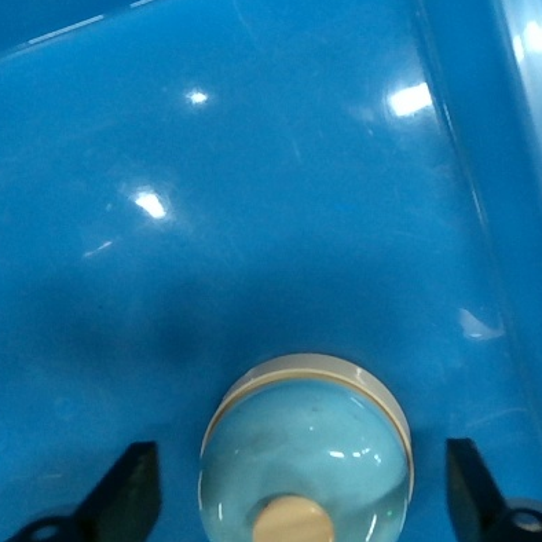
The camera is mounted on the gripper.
Q1. Project the fingertip-to-bright-blue tray @ (x=194, y=154) vector onto the approach axis: how long is it, in cm?
A1. 0.5cm

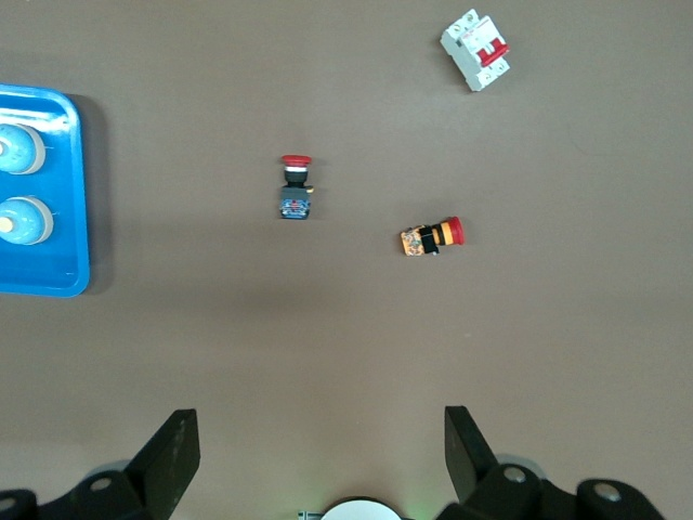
Q2. Project the fingertip-to-white circuit breaker @ (x=472, y=40) vector onto the approach axis: how long is it?
A) 31.4cm
B) 17.9cm
A2. A) 31.4cm

